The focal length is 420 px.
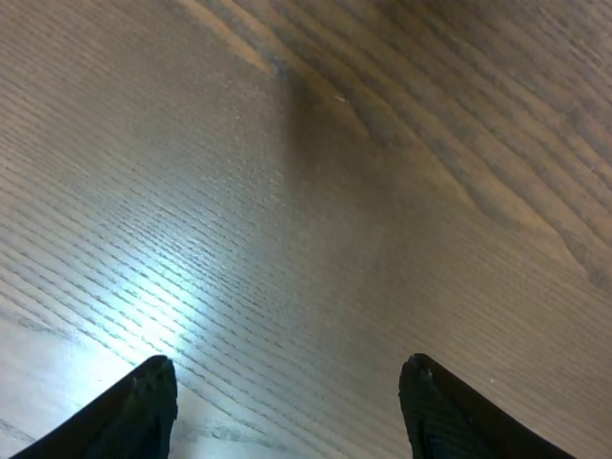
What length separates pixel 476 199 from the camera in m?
0.239

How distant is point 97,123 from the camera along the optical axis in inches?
8.22

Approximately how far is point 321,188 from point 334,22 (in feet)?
0.282

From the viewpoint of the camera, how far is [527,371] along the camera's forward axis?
0.262 meters

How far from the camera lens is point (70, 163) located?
21.1 centimetres

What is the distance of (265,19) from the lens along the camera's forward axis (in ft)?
0.691

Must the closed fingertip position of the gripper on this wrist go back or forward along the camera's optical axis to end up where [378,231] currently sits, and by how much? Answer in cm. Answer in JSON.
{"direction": "forward", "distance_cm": 14.1}

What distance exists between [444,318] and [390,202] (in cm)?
7.8

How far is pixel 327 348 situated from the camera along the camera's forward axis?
0.244 m

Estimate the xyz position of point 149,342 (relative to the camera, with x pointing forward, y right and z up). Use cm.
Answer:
(23.1, -8.9, -6.4)

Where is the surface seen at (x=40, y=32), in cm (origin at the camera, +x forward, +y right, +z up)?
(19.9, -13.2, 9.8)

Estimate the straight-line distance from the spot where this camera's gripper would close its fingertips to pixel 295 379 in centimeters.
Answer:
15.9

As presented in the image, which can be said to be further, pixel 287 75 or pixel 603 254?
pixel 603 254

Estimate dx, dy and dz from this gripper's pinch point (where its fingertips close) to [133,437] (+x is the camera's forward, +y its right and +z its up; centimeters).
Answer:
(-2.3, -2.6, -0.3)

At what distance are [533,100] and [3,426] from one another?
353 mm

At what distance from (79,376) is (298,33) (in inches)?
8.82

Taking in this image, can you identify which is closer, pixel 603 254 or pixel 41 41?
pixel 41 41

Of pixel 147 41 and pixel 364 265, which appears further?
pixel 364 265

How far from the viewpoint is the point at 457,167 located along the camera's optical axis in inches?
9.25

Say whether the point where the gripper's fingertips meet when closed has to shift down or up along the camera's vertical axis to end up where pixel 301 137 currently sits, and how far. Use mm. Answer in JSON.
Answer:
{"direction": "up", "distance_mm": 83}

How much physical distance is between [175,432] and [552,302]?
240 mm

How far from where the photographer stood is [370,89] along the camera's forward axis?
222mm

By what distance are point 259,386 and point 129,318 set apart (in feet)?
0.278

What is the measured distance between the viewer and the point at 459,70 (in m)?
0.226

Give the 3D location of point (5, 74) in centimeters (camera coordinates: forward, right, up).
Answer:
(20.0, -15.1, 7.8)
